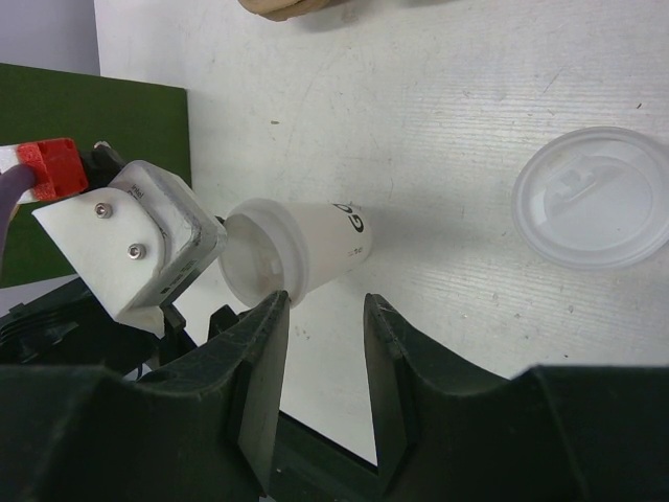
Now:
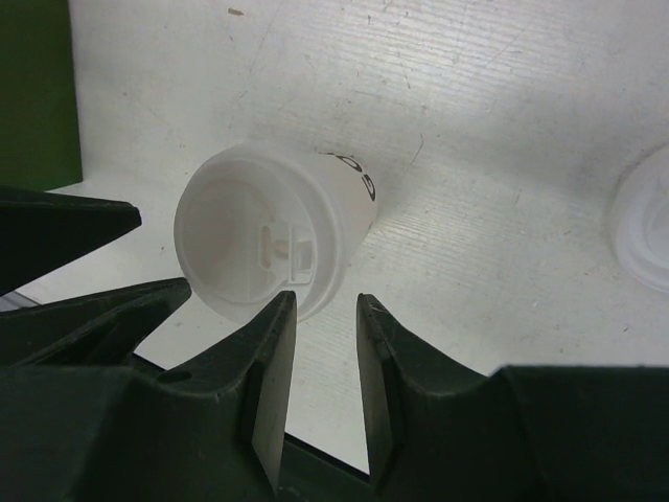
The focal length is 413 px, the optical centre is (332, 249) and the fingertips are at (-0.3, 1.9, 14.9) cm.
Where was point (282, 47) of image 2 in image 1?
[302, 138]
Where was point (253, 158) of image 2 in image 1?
[245, 210]
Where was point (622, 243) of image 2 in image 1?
[532, 231]
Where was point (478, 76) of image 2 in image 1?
[418, 133]
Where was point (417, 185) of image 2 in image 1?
[395, 215]
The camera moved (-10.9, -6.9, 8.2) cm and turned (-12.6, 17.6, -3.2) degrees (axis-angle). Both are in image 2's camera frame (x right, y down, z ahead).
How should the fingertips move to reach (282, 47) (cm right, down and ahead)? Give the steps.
Same point in image 1: (302, 138)
Lens distortion: small
Without the rotation = (302, 138) rotated by (12.6, -17.6, 3.2) degrees = (168, 13)
Shift in x = 168 − 282 = -114 px
Pixels from centre = 168 − 332 = -164 px
Depth = (focal length × move right − pixels from centre × move ahead) / shift = (413 × (-10.9) − (-164) × 8.2) / (-114) = (-4501.7 − (-1344.8)) / (-114) = -3156.9 / (-114) = 27.7 cm
Right of the camera ≈ -3.4 cm
Down from the camera ≈ -13.7 cm
Offset = (right, down, depth) − fingertips = (-3.4, -13.7, 27.7) − (-0.3, 1.9, 14.9) = (-3.1, -15.6, 12.8) cm
Would the fingertips close on that exact spot? no
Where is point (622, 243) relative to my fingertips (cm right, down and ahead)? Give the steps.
Same point in image 1: (532, 231)
Lens distortion: small
Without the rotation = (532, 231) rotated by (12.6, -17.6, 3.2) degrees = (398, 150)
Shift in x = 398 − 622 = -224 px
Pixels from centre = 398 − 332 = 66 px
Depth = (focal length × move right − pixels from centre × move ahead) / shift = (413 × (-10.9) − 66 × 8.2) / (-224) = (-4501.7 − 541.2) / (-224) = -5042.9 / (-224) = 22.5 cm
Right of the camera ≈ 16.0 cm
Down from the camera ≈ -0.4 cm
Offset = (right, down, depth) − fingertips = (16.0, -0.4, 22.5) − (-0.3, 1.9, 14.9) = (16.3, -2.3, 7.6) cm
Would the fingertips close on that exact spot? no
